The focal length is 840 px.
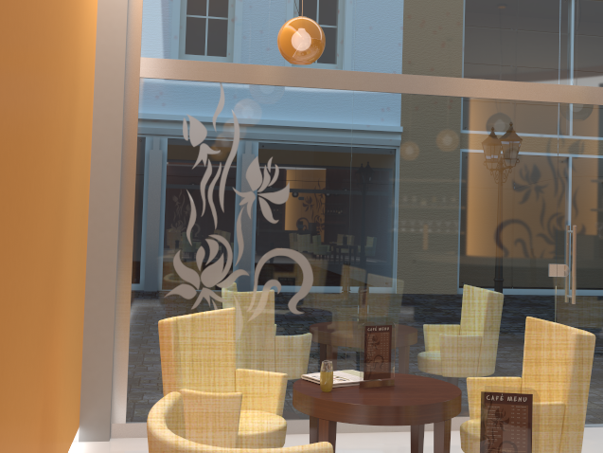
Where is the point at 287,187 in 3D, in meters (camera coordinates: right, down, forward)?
(-0.10, -0.29, 6.09)

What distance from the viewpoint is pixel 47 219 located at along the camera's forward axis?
3.89 m

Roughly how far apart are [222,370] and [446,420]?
136cm

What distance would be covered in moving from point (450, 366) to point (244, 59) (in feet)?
8.95

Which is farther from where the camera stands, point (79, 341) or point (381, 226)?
point (381, 226)

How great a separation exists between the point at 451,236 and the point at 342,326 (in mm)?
1059

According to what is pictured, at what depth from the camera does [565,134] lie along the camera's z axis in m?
6.41

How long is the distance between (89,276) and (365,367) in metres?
2.31

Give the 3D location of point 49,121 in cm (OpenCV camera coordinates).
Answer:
(-113, -47, 381)

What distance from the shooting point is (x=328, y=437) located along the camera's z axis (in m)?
4.05

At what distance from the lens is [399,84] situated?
6.20 meters

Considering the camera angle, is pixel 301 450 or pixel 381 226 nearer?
pixel 301 450

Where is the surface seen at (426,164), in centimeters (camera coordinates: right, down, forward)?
(94, -46, 625)

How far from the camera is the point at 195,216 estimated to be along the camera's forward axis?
599 cm

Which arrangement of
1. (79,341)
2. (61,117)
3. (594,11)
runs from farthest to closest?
(594,11), (79,341), (61,117)

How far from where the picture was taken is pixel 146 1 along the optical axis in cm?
592

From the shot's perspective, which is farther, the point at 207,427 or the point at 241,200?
the point at 241,200

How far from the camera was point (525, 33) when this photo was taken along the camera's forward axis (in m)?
6.36

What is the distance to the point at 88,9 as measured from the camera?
522cm

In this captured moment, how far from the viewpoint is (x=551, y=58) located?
6393mm

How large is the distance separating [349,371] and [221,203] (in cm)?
184

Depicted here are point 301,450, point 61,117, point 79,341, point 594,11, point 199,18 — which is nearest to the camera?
point 301,450

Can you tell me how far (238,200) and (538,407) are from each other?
11.9ft
